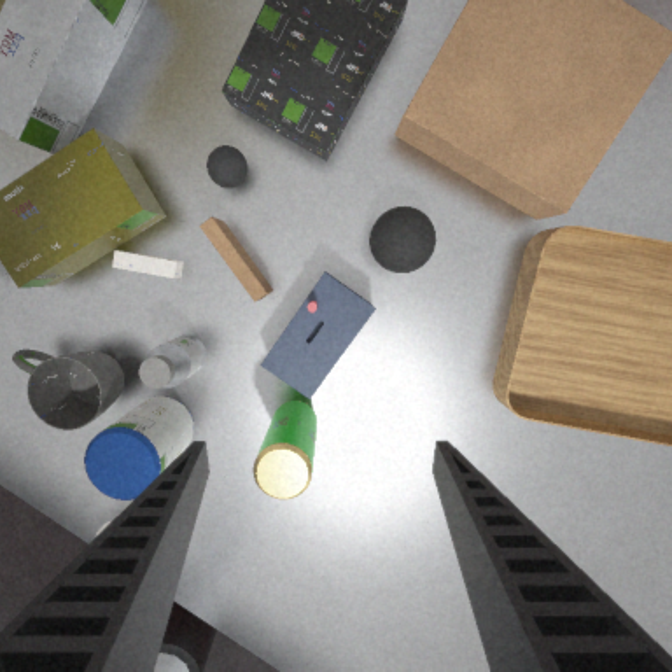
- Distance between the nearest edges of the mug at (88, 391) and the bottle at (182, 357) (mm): 52
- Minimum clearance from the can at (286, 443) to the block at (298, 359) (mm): 22
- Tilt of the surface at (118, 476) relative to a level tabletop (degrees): 0
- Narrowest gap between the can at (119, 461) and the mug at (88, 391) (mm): 19
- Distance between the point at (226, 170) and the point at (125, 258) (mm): 145
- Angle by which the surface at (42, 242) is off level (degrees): 0
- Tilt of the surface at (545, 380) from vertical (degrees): 90
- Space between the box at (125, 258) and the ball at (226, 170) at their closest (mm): 91
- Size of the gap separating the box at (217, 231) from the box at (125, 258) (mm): 48
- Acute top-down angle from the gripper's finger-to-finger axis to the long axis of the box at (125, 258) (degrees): 10
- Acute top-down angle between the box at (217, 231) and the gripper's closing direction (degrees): 55
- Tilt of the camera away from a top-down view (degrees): 9
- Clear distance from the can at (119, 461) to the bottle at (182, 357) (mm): 33
